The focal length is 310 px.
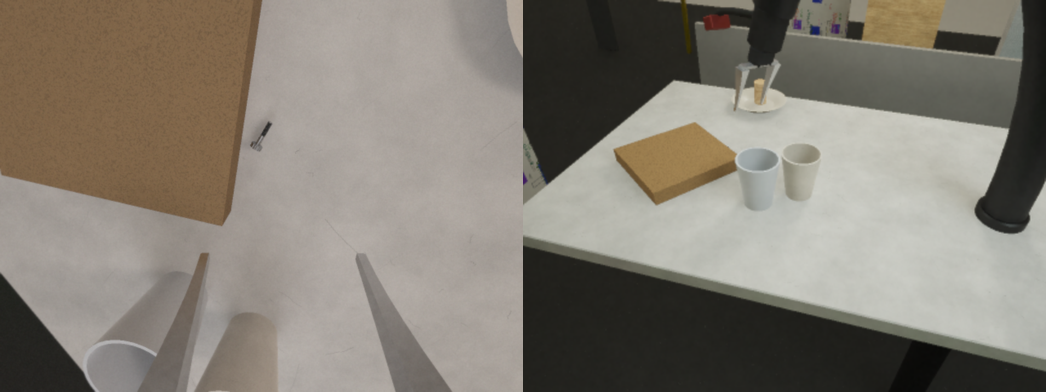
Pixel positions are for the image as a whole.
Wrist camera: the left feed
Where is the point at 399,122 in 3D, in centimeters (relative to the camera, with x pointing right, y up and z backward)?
(10.0, 5.3, -22.4)

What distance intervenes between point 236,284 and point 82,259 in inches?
6.41

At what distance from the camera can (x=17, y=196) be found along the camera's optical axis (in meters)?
0.302

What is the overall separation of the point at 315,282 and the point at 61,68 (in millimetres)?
264

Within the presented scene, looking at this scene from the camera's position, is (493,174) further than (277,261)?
No

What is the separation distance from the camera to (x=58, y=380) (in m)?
1.866

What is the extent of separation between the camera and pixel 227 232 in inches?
11.04

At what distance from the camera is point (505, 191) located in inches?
9.06

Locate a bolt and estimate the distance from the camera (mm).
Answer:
[261,138], 236 mm

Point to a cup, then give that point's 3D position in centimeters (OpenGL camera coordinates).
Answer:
(138, 332), at (-8.8, -9.8, -22.2)

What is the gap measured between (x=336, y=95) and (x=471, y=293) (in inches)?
8.10

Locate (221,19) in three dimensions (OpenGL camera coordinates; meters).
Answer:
(-0.024, 0.108, -0.189)

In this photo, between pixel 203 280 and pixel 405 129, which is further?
pixel 405 129

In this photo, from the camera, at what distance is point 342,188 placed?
0.249m

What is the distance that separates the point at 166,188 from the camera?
238mm

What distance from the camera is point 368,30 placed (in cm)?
20.5

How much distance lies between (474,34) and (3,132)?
34.6 cm

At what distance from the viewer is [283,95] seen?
22.9cm

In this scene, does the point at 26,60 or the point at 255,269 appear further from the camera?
the point at 255,269

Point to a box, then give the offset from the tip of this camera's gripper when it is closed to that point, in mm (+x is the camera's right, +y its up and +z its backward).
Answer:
[128, 99], offset (-104, 97, -65)
